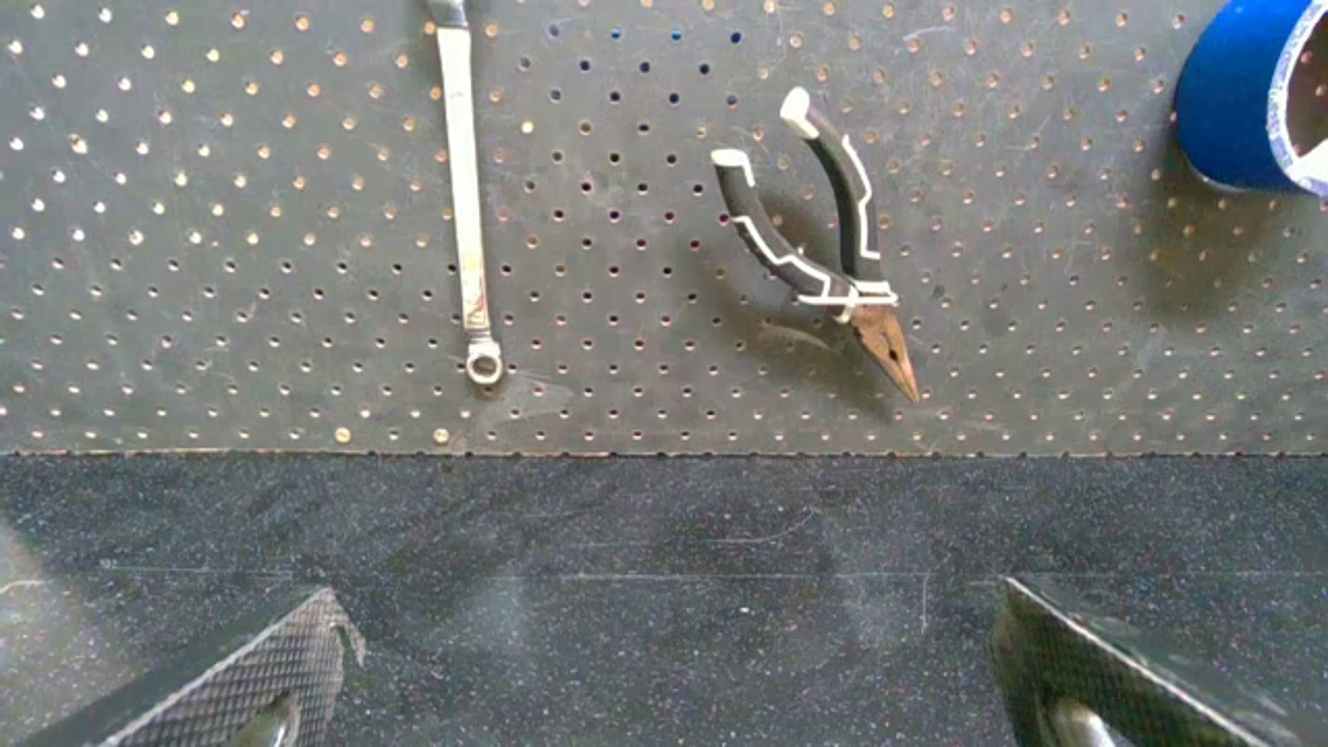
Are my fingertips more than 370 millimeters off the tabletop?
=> no
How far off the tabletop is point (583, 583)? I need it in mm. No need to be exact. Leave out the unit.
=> 0
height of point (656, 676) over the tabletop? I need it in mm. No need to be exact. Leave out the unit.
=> 0
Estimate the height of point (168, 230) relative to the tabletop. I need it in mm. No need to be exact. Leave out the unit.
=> 120
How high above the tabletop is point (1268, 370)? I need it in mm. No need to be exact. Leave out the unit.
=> 59
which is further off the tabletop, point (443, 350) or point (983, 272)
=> point (983, 272)
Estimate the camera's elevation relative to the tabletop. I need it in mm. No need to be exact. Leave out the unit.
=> 228
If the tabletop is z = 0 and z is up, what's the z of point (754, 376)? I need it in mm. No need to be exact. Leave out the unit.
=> 50
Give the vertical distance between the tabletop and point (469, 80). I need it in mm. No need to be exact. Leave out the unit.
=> 189
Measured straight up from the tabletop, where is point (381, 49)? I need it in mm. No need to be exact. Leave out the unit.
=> 199
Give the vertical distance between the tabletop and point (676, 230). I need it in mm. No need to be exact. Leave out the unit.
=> 125
